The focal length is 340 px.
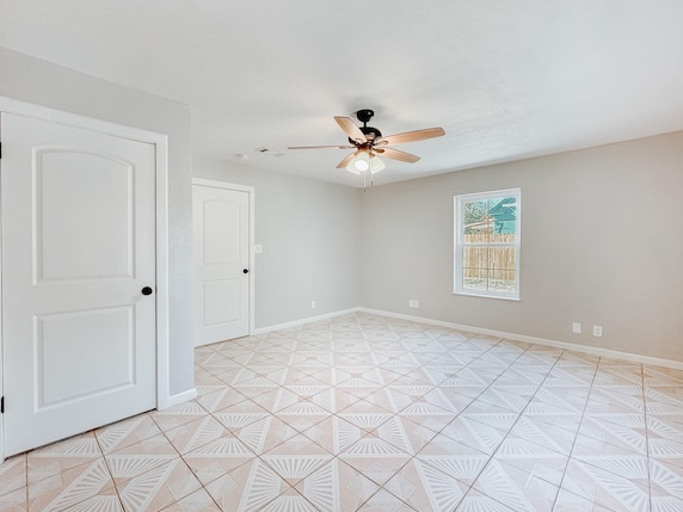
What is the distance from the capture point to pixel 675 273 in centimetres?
359

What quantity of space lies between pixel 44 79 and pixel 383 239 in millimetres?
4867

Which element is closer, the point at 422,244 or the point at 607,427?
the point at 607,427

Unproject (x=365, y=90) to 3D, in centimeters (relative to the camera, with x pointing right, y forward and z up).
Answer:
(17, 247, 120)

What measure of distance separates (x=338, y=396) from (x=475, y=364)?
165cm

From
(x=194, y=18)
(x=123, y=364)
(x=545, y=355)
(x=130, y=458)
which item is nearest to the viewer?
(x=194, y=18)

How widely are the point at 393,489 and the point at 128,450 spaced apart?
5.24 feet

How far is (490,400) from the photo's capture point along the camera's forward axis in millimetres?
2855

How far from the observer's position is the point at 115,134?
2.28 m

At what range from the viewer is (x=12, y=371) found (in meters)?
1.92

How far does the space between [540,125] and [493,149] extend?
2.47 ft

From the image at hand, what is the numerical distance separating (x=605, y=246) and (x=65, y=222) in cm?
505

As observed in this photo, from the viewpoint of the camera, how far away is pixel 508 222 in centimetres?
475

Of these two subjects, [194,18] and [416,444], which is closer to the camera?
[194,18]

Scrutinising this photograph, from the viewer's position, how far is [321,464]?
1.97 m

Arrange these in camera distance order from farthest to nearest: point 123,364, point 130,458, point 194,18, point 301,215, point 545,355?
point 301,215
point 545,355
point 123,364
point 130,458
point 194,18

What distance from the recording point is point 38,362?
2.01 metres

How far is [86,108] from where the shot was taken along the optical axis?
7.08ft

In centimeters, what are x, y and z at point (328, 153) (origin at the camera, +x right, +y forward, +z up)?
(-16, 402, 121)

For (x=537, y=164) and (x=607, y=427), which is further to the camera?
(x=537, y=164)

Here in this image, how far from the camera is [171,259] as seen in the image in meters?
2.60

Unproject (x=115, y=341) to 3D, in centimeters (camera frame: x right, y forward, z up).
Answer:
(-158, 233, -60)

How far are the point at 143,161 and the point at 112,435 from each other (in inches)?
74.3
